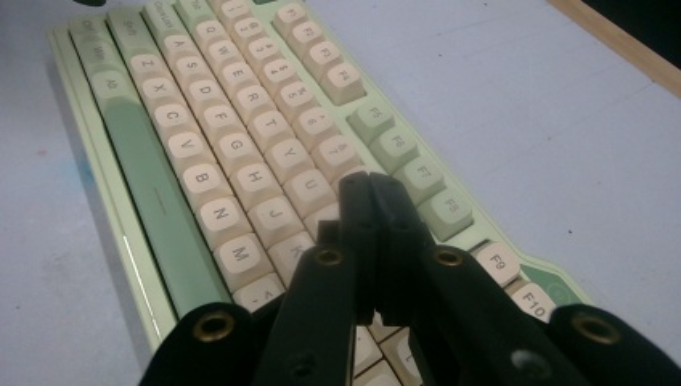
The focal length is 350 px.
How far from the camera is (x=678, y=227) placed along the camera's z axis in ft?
0.701

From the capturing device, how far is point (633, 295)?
0.183m

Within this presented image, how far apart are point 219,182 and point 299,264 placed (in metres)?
0.085

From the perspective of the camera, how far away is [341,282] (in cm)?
6.6

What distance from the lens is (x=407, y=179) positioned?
0.152 m

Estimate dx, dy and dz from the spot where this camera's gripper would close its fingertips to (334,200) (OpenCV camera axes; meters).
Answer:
(-0.011, -0.003, 0.034)

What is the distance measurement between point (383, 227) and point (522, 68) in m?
0.260

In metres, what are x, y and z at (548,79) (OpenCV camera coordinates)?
(0.166, -0.090, 0.275)

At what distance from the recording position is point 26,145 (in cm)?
17.1

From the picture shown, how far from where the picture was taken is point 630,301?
18.1cm

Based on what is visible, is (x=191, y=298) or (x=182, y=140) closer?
(x=191, y=298)

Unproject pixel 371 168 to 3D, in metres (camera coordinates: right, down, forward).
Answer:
(0.015, -0.011, 0.159)

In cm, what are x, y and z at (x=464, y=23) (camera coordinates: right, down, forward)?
(10.8, -14.6, 29.9)

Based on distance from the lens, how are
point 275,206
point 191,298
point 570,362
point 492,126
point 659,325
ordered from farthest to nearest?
point 492,126
point 659,325
point 275,206
point 191,298
point 570,362

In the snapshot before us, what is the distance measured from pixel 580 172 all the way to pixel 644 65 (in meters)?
0.212

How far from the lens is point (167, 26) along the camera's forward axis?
0.188 meters

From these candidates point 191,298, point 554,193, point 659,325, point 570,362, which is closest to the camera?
point 570,362

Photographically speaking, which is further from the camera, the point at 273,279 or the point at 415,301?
the point at 273,279

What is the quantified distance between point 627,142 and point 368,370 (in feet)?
0.843

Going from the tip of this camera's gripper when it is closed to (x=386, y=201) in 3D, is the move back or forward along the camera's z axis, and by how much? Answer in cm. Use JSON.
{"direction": "back", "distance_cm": 2.0}

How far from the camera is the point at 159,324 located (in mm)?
120

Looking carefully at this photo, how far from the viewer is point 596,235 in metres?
0.200

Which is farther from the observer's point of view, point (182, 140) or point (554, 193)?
point (554, 193)

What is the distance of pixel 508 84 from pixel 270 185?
21.1 centimetres

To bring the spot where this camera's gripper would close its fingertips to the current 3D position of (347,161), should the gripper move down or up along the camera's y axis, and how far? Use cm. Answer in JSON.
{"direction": "up", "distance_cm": 2.0}

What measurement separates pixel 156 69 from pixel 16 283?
0.359 feet

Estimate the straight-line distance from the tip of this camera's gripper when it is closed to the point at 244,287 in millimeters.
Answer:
51
